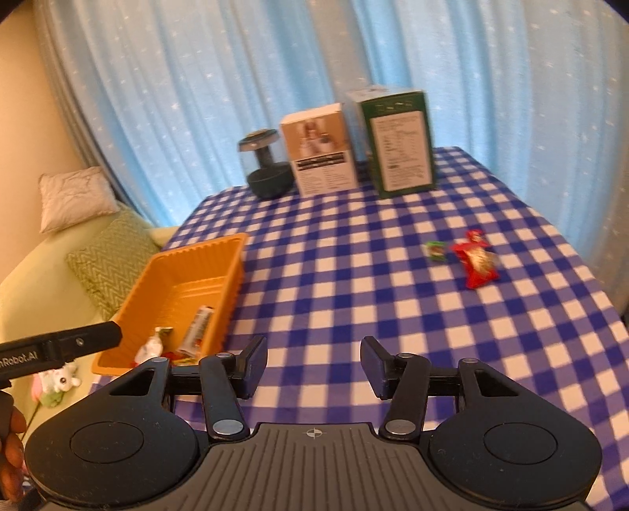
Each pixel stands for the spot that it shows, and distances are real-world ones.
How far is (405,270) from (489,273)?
0.123 metres

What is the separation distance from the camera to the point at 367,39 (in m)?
0.627

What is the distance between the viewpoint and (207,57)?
75.2 centimetres

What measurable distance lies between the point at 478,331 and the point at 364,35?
0.793 meters

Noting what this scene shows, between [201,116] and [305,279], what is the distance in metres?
0.865

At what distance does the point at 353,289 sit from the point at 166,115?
3.431 feet

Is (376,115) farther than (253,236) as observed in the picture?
No

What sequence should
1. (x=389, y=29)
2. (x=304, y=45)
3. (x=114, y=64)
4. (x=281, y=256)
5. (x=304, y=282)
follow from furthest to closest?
(x=114, y=64) → (x=304, y=45) → (x=389, y=29) → (x=281, y=256) → (x=304, y=282)

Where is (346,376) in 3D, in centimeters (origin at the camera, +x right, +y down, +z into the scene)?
(3.6, 11.5, 30.9)

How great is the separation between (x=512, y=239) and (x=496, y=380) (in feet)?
1.375

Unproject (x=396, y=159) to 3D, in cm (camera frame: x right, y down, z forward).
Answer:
(15.5, -21.3, 51.4)

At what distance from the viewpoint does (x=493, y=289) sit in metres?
0.334

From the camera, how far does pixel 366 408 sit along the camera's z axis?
27.3cm

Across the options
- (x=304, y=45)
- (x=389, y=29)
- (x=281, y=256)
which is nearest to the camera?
(x=281, y=256)

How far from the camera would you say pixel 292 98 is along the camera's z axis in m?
0.816

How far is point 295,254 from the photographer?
50.3cm

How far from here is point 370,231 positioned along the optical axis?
0.495 meters

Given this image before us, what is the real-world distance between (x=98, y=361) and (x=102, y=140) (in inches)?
52.40

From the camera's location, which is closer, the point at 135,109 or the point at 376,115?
the point at 376,115

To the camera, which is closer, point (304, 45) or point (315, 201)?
point (315, 201)

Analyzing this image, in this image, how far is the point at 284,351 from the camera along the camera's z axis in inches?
14.08

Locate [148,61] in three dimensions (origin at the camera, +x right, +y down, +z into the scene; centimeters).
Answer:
(-64.0, -81.2, 78.2)

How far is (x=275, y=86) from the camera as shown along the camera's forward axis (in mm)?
781
